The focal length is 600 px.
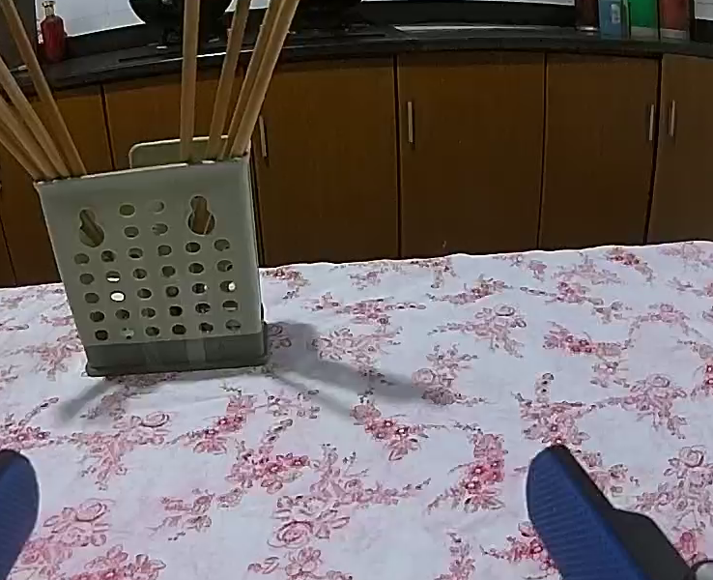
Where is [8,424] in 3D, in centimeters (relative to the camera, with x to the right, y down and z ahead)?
(-22.5, 8.9, 33.2)

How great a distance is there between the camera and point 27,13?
67.63 inches

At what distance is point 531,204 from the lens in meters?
1.663

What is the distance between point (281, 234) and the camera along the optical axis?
1.628 m

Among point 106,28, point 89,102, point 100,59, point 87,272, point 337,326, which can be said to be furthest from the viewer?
point 106,28

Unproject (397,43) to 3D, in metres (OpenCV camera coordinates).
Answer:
(0.117, -0.629, 1.429)

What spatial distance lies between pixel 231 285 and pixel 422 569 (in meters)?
0.216

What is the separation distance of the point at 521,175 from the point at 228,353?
1.395 meters

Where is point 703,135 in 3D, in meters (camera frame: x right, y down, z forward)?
(1.119, -0.480, 1.613)

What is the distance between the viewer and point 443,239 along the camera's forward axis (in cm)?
168.6

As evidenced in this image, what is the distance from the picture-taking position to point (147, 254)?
13.93 inches

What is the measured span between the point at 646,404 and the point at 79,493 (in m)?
0.344

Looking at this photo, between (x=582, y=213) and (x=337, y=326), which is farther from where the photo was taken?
(x=582, y=213)

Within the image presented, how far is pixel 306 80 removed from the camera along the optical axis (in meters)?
1.451

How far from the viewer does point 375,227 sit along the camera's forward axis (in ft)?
5.411

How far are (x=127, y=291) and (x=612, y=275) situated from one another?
0.413 m

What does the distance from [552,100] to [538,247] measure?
1.457 ft

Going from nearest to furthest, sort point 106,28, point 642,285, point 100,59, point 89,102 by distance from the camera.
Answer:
point 642,285
point 89,102
point 100,59
point 106,28

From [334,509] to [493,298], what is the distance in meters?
0.257

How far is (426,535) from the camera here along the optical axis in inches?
10.46

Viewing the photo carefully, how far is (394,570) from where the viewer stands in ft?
0.809

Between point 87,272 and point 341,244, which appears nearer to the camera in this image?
point 87,272

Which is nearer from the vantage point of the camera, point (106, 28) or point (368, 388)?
point (368, 388)
